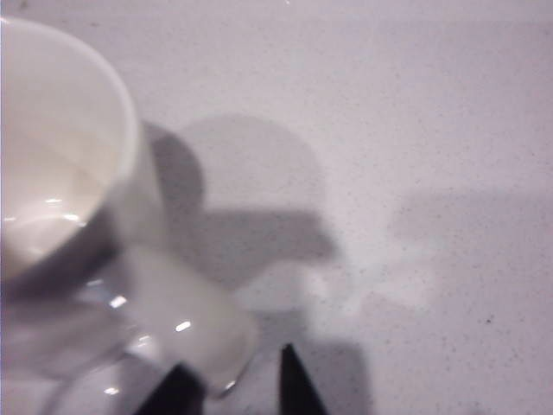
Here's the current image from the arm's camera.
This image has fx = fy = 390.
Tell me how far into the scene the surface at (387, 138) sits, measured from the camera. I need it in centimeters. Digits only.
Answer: 22.2
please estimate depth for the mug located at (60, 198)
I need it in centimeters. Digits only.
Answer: 16.5
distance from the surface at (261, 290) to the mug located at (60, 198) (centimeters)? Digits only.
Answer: 9.2
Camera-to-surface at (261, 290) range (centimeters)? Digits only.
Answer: 17.0
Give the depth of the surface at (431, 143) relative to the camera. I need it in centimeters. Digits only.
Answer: 22.4
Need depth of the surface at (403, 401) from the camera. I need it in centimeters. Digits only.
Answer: 15.4
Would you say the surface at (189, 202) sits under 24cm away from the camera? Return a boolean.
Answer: true
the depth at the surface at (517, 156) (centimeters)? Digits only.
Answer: 22.6
